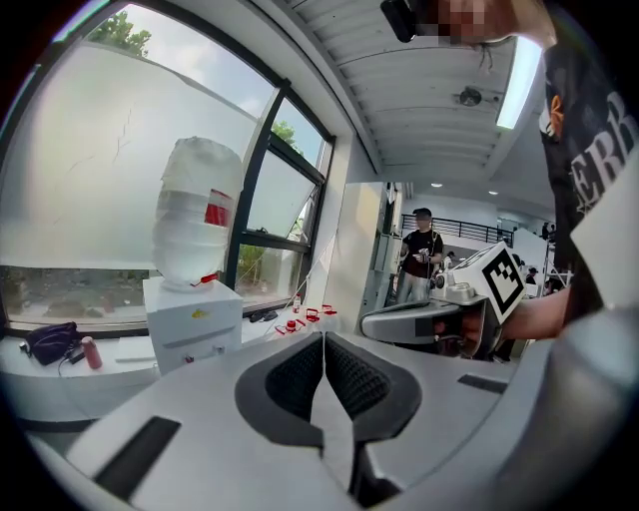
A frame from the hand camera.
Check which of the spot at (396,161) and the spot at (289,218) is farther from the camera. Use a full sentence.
Of the pair the spot at (396,161) and the spot at (289,218), the one farther out is the spot at (396,161).
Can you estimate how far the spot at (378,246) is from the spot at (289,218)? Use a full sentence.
The straight-line distance between the spot at (289,218) and the spot at (378,246) is 1.03 m.
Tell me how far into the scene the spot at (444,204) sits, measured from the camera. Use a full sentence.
Relative to the camera, the spot at (444,204) sits at a depth of 5.80 m.
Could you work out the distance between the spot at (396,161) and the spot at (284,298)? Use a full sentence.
From the spot at (396,161) to the spot at (284,298) it is 2.96 m.
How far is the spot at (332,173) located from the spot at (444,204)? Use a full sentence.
The segment joining the spot at (332,173) and the spot at (444,204) has a length of 7.17 m.
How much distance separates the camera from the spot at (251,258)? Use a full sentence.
From where the picture was taken, the spot at (251,258) is about 1.26 m away.
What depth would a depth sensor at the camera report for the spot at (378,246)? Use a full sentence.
The spot at (378,246) has a depth from the camera of 1.64 m.
